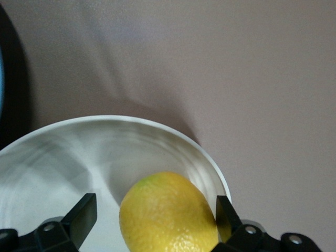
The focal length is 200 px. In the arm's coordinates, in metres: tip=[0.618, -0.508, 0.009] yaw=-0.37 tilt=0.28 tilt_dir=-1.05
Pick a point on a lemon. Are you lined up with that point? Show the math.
Lemon: pixel (168, 215)
Going straight down, the gripper lands at: (154, 197)
Error right in the picture ≈ 0.001 m
Error up in the picture ≈ 0.020 m, ignoring height (the point only appears below the landing spot because of the viewpoint)
Picture right, in the arm's axes = (cos(yaw), sin(yaw)) = (cos(-0.37), sin(-0.37)) = (0.932, -0.362)
Picture up, in the arm's axes = (-sin(yaw), cos(yaw)) = (0.362, 0.932)
Move = error right × picture right + error up × picture up = 0.001 × (0.932, -0.362) + 0.020 × (0.362, 0.932) = (0.008, 0.018) m
New position = tip + move = (0.618, -0.508) + (0.008, 0.018) = (0.626, -0.490) m
Length of the move = √(0.008² + 0.018²) = 0.01970 m
Lined up (within 0.02 m)? 0.01970 < 0.02, so yes
